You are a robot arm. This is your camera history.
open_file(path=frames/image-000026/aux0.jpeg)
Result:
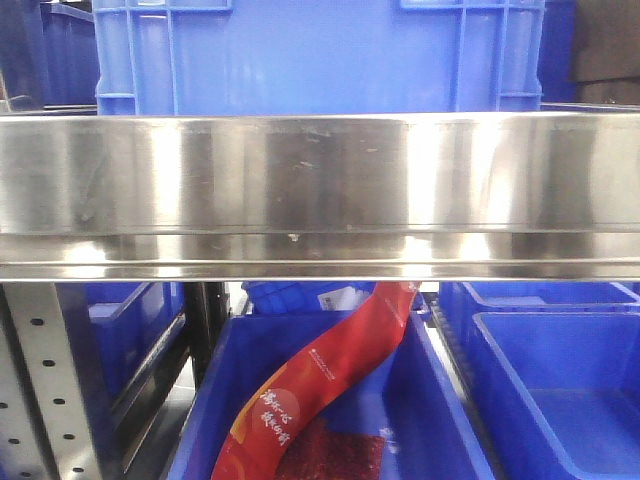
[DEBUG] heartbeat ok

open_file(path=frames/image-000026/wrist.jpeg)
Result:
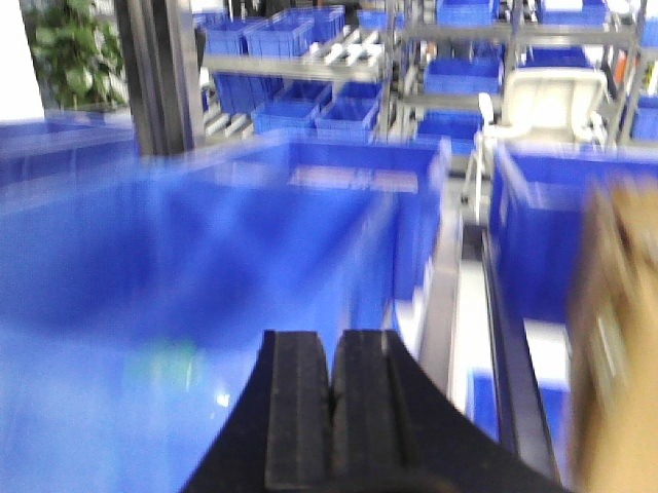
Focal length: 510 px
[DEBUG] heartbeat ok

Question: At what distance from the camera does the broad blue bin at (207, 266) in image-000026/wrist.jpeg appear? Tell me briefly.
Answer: Estimated at 65.6 cm.

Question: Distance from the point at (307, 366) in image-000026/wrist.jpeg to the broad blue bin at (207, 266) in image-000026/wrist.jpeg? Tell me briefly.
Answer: Approximately 57.5 cm.

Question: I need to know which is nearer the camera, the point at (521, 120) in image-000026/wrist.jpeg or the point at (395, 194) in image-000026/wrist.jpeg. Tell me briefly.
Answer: The point at (395, 194) in image-000026/wrist.jpeg.

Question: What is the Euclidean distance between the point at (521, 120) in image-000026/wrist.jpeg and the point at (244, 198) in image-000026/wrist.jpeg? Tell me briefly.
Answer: I'd say 184.8 cm.

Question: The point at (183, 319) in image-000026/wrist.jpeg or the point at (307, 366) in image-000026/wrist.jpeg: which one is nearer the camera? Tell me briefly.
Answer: Closer: the point at (307, 366) in image-000026/wrist.jpeg

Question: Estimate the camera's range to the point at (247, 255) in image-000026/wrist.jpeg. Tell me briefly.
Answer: Close to 64.3 cm.

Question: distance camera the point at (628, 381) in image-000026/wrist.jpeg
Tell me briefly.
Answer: Roughly 26.2 cm from the viewpoint.

